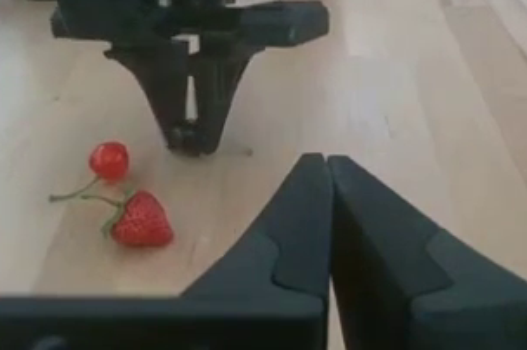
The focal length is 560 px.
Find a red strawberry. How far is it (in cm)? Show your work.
Position in the image: (137, 227)
Endpoints: (116, 241), (164, 209)
Span in pixels = sqrt((164 - 116)^2 + (241 - 209)^2) = 58 px
Actual span: about 3.1 cm
Distance from the camera = focal length * actual span / span in pixels = 560 * 3.1 / 58 = 29.9 cm
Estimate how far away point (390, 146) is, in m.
0.385
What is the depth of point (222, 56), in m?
0.332
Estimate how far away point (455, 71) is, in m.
0.455
